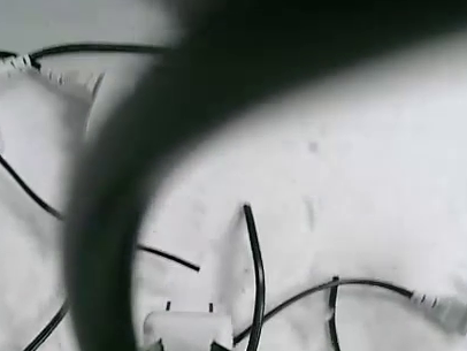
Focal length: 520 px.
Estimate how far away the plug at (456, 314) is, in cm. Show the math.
Actual size ≈ 2.2 cm
Endpoints: (455, 333), (458, 296)
Apparent size = √((458 − 455)² + (333 − 296)²) = 37 px
Depth = focal length × actual size ÷ apparent size = 520 × 2.2 ÷ 37 = 30.9 cm
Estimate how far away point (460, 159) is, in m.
0.335
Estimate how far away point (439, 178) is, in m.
0.328
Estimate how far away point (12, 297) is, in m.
0.279
